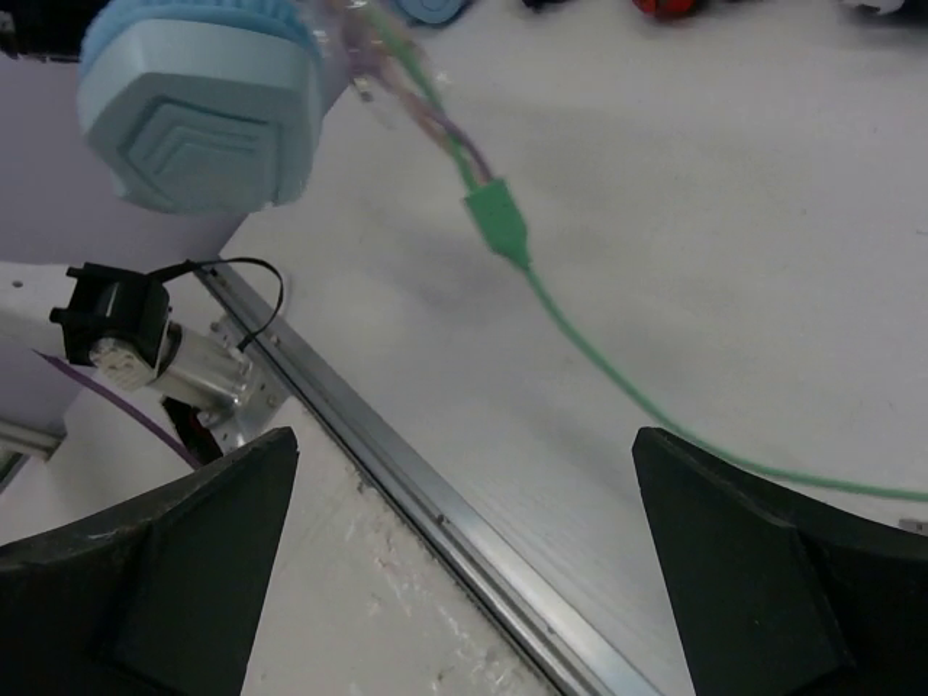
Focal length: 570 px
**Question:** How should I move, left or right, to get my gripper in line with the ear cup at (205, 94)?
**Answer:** Left

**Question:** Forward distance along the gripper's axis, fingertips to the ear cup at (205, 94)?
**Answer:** 12.0 cm

